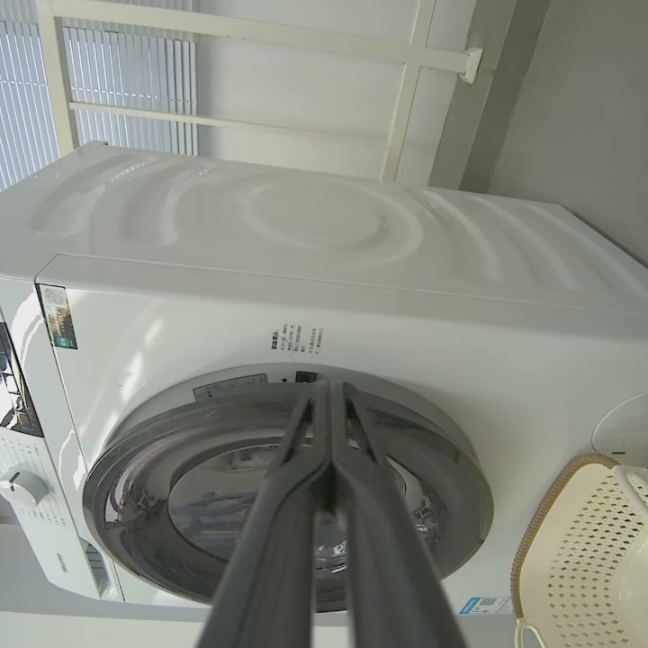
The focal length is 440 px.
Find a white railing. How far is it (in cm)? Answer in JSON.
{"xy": [414, 55], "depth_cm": 97.7}
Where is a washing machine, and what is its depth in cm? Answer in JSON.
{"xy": [162, 286], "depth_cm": 38.7}
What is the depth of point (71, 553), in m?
0.606
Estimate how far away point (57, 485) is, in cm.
52.3
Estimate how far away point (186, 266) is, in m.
0.415
